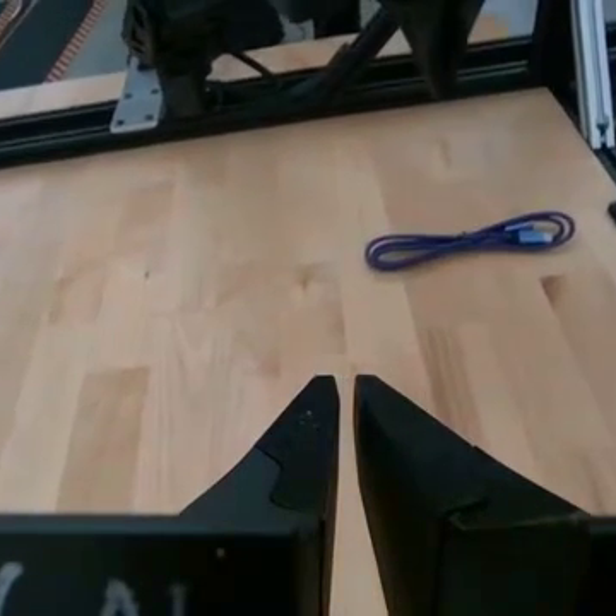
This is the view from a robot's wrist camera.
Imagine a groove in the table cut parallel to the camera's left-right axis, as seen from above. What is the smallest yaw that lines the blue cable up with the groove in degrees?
6°
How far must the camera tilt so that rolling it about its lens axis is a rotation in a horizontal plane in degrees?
41°
